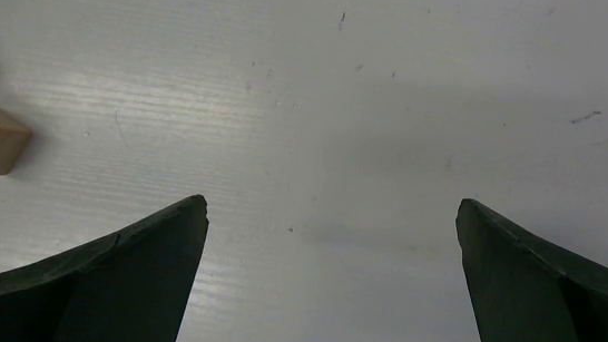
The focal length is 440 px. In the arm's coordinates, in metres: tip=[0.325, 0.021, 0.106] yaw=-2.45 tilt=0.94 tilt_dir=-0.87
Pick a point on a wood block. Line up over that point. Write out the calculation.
Wood block: pixel (5, 136)
Spot straight below the gripper: (341, 198)
Gap right in the image ≈ -0.177 m
Gap up in the image ≈ 0.032 m
Image right, in the arm's axes = (cos(yaw), sin(yaw)) = (cos(-2.45), sin(-2.45)) = (-0.770, -0.638)
Image up, in the arm's axes = (-sin(yaw), cos(yaw)) = (0.638, -0.770)
Move = gap right × image right + gap up × image up = -0.177 × (-0.770, -0.638) + 0.032 × (0.638, -0.770) = (0.157, 0.088) m
New position = tip + move = (0.325, 0.021) + (0.157, 0.088) = (0.482, 0.109) m
Distance to move = √(0.157² + 0.088²) = 0.180 m
Lined up before the move (within 0.02 m)? 0.180 ≥ 0.02, so no
